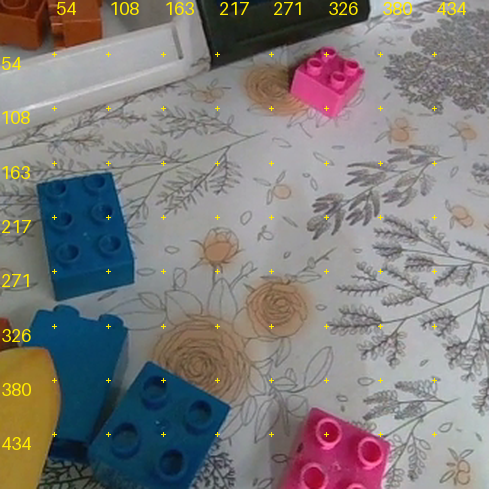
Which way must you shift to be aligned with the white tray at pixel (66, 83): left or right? left
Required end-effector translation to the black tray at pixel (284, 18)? left 1.4 cm, up 0.4 cm and forward 26.2 cm
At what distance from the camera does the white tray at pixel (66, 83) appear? around 25.7 cm
